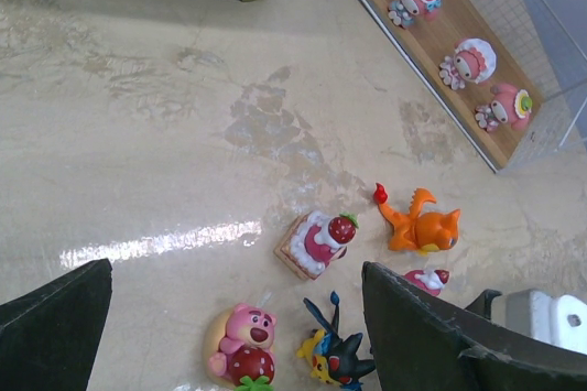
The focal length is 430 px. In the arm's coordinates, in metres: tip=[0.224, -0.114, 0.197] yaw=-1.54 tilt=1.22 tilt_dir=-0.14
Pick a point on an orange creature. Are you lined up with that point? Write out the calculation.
Orange creature: at (428, 232)
Spot straight below the gripper: (134, 311)
Error right in the picture ≈ 0.253 m
Error up in the picture ≈ 0.076 m
Picture right, in the arm's axes = (cos(yaw), sin(yaw)) = (cos(-1.54), sin(-1.54)) = (0.031, -1.000)
Picture up, in the arm's axes = (-sin(yaw), cos(yaw)) = (1.000, 0.031)
Move = error right * picture right + error up * picture up = 0.253 * (0.031, -1.000) + 0.076 * (1.000, 0.031) = (0.084, -0.251) m
Goal = tip + move = (0.224, -0.114) + (0.084, -0.251) = (0.308, -0.365) m
Distance to move = sqrt(0.084^2 + (-0.251)^2) = 0.265 m
Lined up (within 0.02 m)? 0.265 >= 0.02, so no
